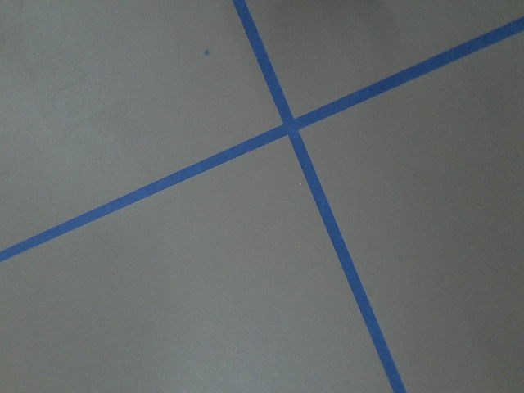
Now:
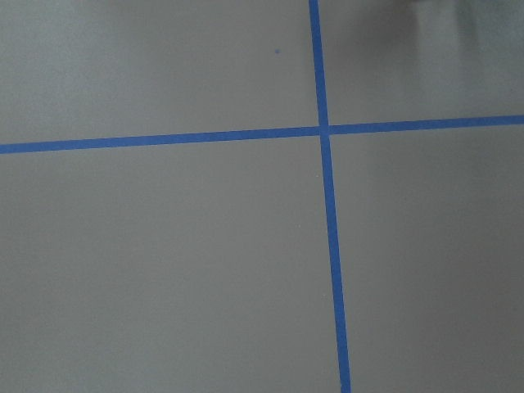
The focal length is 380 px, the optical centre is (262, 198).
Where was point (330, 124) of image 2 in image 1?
[295, 117]
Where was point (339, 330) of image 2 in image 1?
[379, 346]
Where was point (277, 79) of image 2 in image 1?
[217, 87]
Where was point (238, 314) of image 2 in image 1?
[265, 357]
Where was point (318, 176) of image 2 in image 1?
[301, 183]
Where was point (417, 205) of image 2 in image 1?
[432, 178]
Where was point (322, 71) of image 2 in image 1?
[265, 56]
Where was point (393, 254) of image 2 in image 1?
[418, 245]
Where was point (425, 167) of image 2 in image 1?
[428, 128]
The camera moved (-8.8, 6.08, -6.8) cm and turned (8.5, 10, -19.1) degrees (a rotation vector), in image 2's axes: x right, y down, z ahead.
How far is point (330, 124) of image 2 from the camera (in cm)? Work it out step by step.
In image 1: (295, 117)
Lens distortion: small
Corrected for the turn = (295, 117) rotated by (-8.5, -10, 19.1) degrees = (245, 178)
Shift in x = 245 - 330 = -85 px
Pixels from centre = 245 - 262 = -17 px
Depth = (focal length * move right - pixels from centre * move ahead) / shift = (380 * (-8.8) - (-17) * (-6.8)) / (-85) = (-3344 - 115.6) / (-85) = -3459.6 / (-85) = 40.7 cm
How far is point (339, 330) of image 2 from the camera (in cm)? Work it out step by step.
In image 1: (379, 346)
Lens distortion: small
Corrected for the turn = (379, 346) rotated by (-8.5, -10, 19.1) degrees = (250, 431)
Shift in y = 431 - 330 = 101 px
Pixels from centre = 431 - 198 = 233 px
Depth = (focal length * move down - pixels from centre * move ahead) / shift = (380 * 6.08 - 233 * (-6.8)) / 101 = (2310.4 - (-1584.4)) / 101 = 3894.8 / 101 = 38.6 cm
